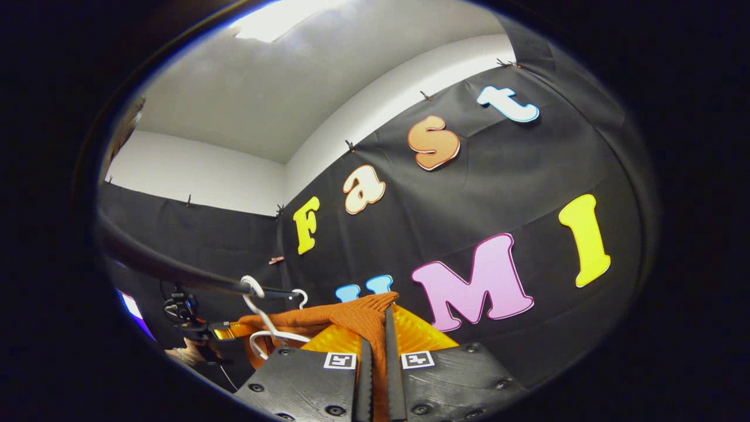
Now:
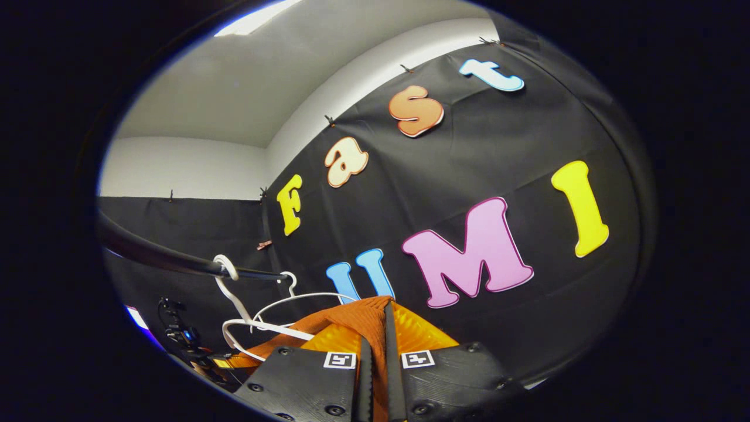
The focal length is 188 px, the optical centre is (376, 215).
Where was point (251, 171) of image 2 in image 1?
[268, 186]
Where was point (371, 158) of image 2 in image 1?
[388, 188]
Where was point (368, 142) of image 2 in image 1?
[385, 172]
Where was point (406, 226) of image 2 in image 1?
[417, 256]
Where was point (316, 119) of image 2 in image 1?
[336, 141]
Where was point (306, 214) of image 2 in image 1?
[320, 236]
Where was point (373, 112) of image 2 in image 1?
[392, 141]
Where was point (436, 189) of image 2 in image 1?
[447, 222]
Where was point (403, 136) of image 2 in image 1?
[420, 169]
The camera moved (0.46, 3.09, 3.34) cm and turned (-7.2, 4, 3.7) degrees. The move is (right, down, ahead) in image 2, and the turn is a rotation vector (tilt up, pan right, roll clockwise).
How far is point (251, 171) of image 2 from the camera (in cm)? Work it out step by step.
Same point in image 1: (268, 186)
Lens distortion: too large to triangulate
Estimated depth ~ 178.2 cm
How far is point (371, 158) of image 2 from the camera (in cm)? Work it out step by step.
Same point in image 1: (388, 188)
Lens distortion: too large to triangulate
Estimated depth ~ 68.5 cm
